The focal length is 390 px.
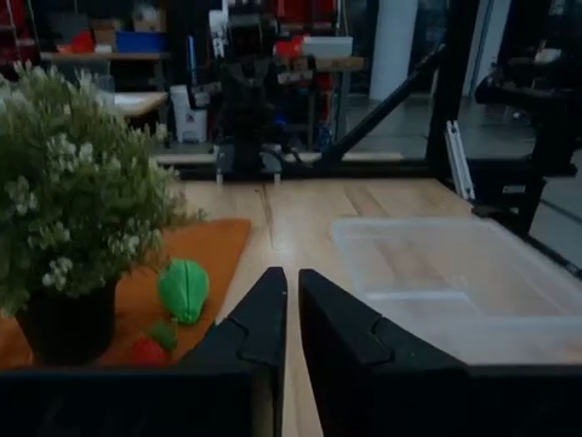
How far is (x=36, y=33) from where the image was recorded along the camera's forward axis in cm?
355.7

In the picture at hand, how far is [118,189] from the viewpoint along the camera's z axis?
237 mm

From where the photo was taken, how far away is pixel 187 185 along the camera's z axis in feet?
2.317

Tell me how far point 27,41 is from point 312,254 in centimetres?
437.8

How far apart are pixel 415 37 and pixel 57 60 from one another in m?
3.802

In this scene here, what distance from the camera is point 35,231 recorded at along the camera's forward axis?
0.680 ft

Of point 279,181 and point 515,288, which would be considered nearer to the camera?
point 515,288

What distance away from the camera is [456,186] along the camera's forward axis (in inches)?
28.78

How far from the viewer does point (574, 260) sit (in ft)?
1.606

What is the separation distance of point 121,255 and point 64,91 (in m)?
0.112

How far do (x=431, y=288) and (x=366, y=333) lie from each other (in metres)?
0.395

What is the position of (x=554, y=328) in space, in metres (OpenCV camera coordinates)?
(0.245, 0.103, 0.384)

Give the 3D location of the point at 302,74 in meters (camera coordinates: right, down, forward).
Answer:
(0.015, -0.207, 0.570)

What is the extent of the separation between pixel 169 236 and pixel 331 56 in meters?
2.407

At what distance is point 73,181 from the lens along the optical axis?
0.710 ft

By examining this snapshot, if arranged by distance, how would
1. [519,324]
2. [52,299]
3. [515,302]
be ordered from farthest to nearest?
[515,302] → [519,324] → [52,299]

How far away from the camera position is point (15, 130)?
0.212 m

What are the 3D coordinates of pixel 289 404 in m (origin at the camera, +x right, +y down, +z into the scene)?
(-0.002, 0.137, 0.286)

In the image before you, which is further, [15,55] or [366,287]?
[15,55]

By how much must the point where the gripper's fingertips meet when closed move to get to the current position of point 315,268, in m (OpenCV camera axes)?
(0.027, 0.039, 0.352)

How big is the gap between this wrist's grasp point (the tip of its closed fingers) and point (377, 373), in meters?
0.054

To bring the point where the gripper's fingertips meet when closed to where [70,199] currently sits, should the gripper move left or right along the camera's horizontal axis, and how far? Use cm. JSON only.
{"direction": "left", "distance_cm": 13.1}

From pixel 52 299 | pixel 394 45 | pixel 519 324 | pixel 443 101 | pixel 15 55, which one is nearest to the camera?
pixel 52 299

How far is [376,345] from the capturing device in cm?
6.5

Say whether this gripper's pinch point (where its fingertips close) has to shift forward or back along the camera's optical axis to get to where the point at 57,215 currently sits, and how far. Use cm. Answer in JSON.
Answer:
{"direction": "forward", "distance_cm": 10.4}

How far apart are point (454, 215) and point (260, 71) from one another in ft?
1.195

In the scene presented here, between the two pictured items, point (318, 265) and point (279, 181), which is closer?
point (318, 265)
